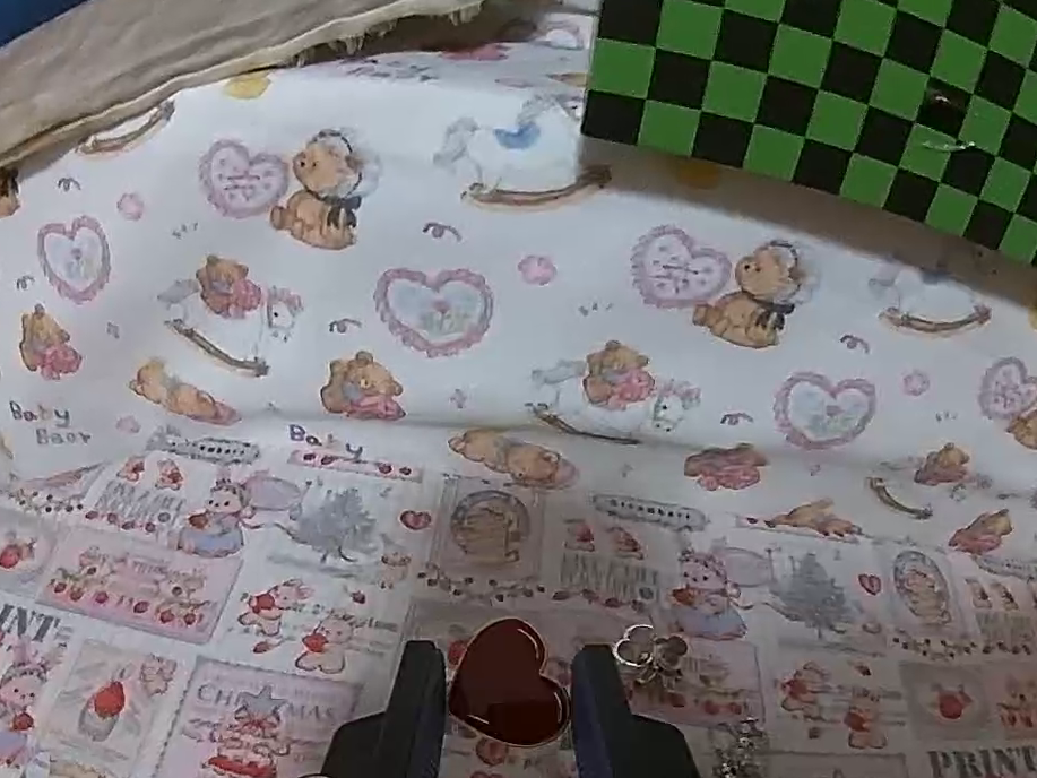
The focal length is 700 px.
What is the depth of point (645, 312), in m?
0.20
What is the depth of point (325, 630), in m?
0.20
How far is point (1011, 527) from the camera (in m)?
0.24
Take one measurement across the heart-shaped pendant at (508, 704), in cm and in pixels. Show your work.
True size: about 2.4 cm
Edge pixels: (478, 632), (526, 746)
Size in the image = sqrt((526 - 478)^2 + (746 - 632)^2) = 124 px
